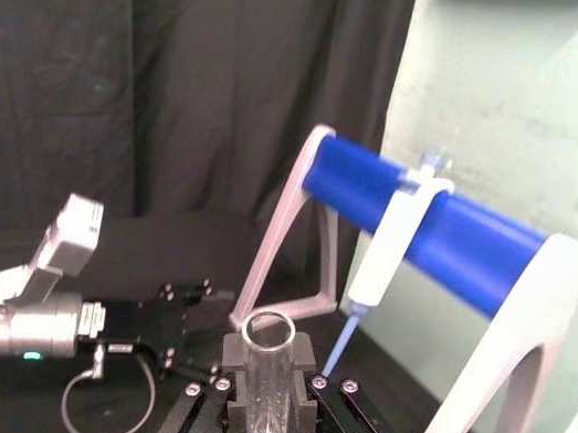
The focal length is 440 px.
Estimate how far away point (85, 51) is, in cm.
66.0
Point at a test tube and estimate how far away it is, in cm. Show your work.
Location: (268, 329)
Edge pixels: (245, 372), (292, 372)
Size in pixels = 292 - 245 = 47 px
Real size ≈ 1.5 cm
Depth = focal length · real size / size in pixels = 440 · 1.5 / 47 = 14.0 cm
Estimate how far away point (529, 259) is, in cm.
30.0
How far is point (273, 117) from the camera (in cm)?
83.6
